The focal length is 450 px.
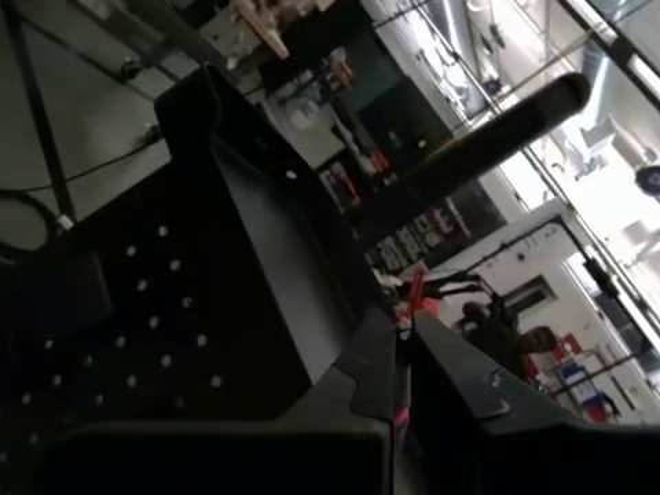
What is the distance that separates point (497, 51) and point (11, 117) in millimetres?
4113

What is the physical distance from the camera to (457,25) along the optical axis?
454.6 cm

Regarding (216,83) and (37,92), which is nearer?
(216,83)

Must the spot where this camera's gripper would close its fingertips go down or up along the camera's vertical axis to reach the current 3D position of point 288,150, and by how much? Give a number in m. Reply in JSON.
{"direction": "up", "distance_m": 0.103}

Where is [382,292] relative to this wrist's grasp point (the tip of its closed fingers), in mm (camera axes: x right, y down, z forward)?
(34, 23, 317)

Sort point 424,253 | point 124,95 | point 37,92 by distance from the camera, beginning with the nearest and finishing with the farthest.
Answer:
point 37,92 → point 124,95 → point 424,253

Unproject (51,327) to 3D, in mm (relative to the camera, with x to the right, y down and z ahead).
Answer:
(-215, 62, 357)

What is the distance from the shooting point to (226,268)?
1.104ft

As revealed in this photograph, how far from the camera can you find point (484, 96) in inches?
176.52

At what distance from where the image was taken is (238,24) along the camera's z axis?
91.98 inches

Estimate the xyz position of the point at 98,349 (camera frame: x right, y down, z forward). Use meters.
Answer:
(-0.179, 0.079, 0.356)

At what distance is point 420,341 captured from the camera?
88 mm

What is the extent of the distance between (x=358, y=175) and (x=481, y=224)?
2.67 metres

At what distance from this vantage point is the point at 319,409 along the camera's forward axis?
6.2 cm

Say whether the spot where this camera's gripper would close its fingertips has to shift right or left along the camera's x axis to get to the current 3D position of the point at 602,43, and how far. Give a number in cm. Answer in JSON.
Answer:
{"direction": "right", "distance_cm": 144.3}

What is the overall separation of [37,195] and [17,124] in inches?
14.49

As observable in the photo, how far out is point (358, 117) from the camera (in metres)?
2.88

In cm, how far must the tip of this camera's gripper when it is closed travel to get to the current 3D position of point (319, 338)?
22.7

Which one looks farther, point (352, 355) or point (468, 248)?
point (468, 248)

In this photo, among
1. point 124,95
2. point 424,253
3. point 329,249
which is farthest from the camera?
point 424,253

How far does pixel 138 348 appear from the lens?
34.5 cm

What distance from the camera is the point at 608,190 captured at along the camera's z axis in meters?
4.32

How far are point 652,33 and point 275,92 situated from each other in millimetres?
3621

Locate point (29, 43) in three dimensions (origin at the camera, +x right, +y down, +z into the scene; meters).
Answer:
(-1.482, -1.010, 2.296)

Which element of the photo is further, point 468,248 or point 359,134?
point 468,248

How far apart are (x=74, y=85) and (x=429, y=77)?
135.11 inches

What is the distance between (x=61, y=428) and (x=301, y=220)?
25.9cm
